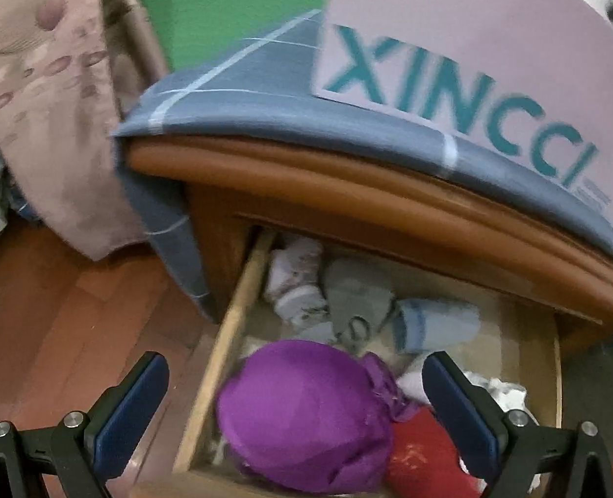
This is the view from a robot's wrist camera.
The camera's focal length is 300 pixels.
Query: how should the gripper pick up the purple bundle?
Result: gently pinch the fabric and lift
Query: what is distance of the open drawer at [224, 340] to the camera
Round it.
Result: 22 centimeters
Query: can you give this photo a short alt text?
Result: robot gripper over a drawer of rolled-up fabric items
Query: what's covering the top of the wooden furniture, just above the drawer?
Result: a blue-grey cloth with pale lines
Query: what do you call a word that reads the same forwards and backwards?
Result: a word like that is called a palindrome.
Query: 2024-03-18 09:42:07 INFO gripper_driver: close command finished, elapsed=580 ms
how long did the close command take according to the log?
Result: 580 ms
